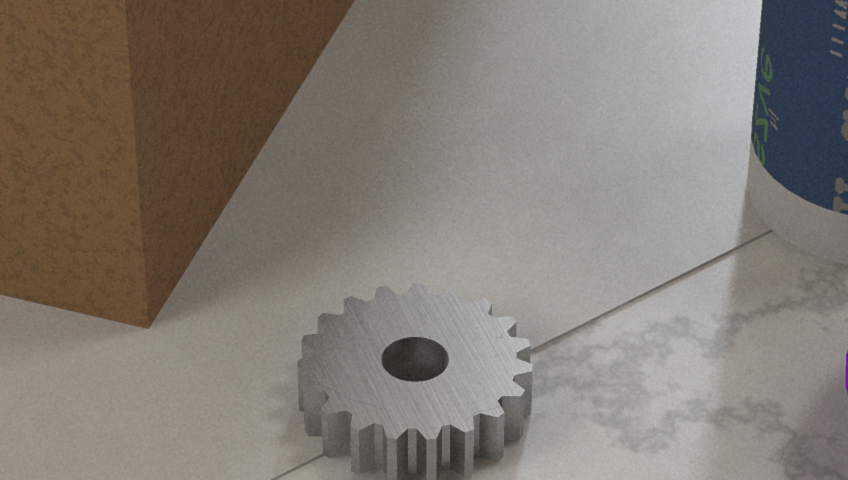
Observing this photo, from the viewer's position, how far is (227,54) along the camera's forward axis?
2.407ft

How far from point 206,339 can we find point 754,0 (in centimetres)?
19.3

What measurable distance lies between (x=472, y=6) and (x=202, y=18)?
127 millimetres

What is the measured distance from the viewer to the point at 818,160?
725 mm

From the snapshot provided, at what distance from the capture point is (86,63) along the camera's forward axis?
0.677 m

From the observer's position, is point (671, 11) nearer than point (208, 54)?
No

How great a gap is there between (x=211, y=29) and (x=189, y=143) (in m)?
0.027

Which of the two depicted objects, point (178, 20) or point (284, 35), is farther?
point (284, 35)

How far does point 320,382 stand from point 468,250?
0.071 metres

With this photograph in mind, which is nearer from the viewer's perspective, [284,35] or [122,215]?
[122,215]

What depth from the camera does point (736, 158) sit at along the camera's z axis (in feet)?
2.529

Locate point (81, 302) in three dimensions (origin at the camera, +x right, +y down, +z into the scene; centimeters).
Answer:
(-7.9, 1.4, 72.3)

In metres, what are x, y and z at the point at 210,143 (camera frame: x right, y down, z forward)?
(-0.050, -0.023, 0.735)

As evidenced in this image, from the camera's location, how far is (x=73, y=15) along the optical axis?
26.36 inches

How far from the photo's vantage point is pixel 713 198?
2.489ft

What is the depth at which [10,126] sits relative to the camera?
0.696m

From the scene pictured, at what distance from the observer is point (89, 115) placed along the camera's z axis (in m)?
0.686
